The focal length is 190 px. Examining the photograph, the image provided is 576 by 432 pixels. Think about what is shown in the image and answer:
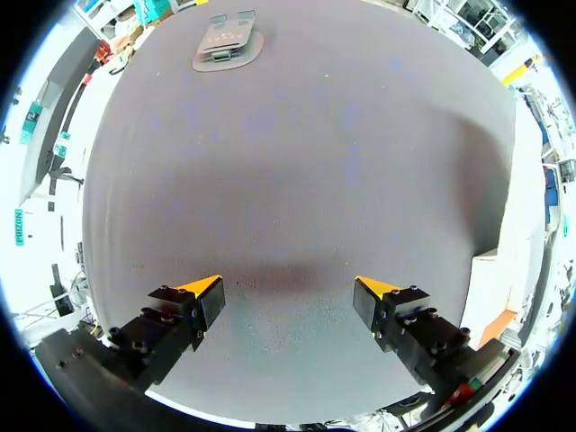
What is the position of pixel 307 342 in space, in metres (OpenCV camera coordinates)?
(0.015, 0.112, 0.134)

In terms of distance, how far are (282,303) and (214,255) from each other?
65mm

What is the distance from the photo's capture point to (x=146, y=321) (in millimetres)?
49

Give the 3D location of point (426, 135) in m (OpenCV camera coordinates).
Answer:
(0.142, -0.079, 0.149)

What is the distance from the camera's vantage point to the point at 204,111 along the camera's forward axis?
0.147m

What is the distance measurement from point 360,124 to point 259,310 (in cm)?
17.9

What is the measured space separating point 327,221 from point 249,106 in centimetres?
11.9

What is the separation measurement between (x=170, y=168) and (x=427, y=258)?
249mm

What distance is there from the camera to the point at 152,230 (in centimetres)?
13.8

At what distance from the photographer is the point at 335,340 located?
0.439ft

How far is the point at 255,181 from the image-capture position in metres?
0.143

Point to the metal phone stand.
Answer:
[227,44]

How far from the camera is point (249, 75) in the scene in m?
0.150

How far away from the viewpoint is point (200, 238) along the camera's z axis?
0.455ft

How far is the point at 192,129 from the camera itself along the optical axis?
0.145 m
